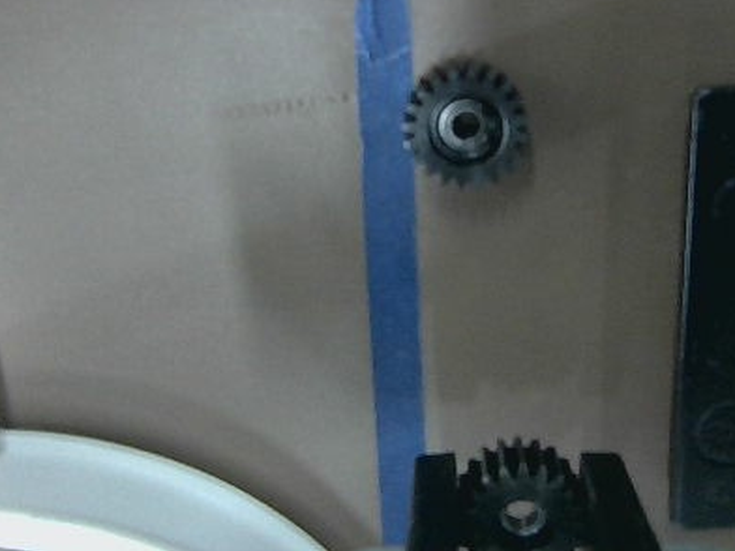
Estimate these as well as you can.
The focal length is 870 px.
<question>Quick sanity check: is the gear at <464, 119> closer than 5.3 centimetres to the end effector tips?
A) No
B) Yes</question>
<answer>A)</answer>
